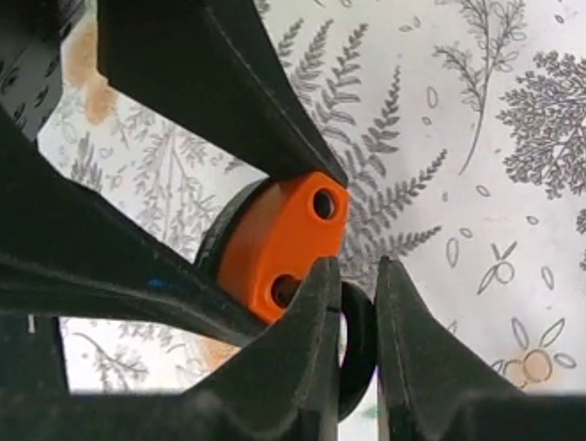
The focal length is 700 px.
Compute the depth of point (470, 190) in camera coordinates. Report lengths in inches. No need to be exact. 9 inches
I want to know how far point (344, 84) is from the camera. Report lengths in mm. 286 millimeters
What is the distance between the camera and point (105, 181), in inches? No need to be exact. 15 inches
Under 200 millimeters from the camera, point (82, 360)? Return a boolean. false
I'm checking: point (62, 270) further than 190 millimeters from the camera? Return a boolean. false
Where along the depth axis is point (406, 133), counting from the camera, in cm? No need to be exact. 26 centimeters
